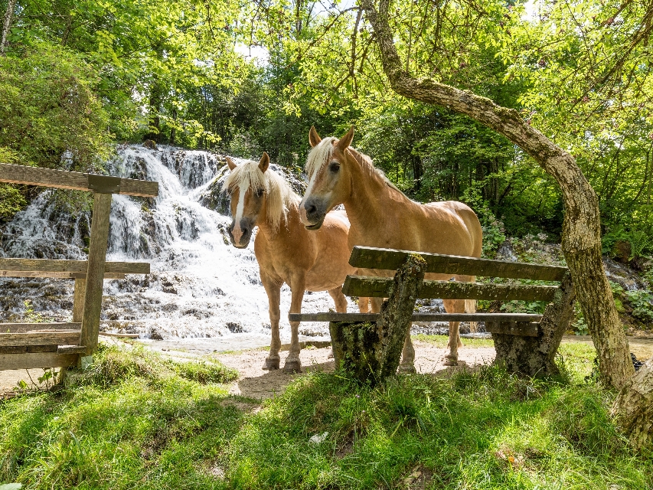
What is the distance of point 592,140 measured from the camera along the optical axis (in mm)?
8898

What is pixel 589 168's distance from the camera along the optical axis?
1444cm

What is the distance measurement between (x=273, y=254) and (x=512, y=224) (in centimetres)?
1364

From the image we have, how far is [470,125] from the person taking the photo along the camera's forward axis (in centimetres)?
1597

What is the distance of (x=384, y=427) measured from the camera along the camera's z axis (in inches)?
106

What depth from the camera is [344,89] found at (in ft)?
21.4

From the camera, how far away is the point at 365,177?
4.53 metres

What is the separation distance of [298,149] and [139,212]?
13646mm

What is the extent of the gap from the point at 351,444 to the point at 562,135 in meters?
5.03

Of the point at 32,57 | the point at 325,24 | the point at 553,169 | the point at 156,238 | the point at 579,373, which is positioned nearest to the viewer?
the point at 553,169

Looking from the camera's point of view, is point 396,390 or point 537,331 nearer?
point 396,390

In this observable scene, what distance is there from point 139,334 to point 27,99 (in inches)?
211

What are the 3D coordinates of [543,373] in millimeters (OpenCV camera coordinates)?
(2003, 1182, 3834)

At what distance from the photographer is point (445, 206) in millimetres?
6374

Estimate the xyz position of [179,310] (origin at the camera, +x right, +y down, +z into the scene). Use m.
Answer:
(-3.51, 1.56, 9.78)

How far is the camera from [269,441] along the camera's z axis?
9.05ft

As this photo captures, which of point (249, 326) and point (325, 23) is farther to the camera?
point (249, 326)

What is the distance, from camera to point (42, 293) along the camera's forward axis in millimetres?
9696

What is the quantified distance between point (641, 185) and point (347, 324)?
1464 centimetres

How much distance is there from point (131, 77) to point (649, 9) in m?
12.4

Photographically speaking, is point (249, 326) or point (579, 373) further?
point (249, 326)

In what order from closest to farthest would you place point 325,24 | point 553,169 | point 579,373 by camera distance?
point 553,169 → point 579,373 → point 325,24

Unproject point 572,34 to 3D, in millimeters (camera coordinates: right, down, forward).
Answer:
(3396, -2917, 5755)
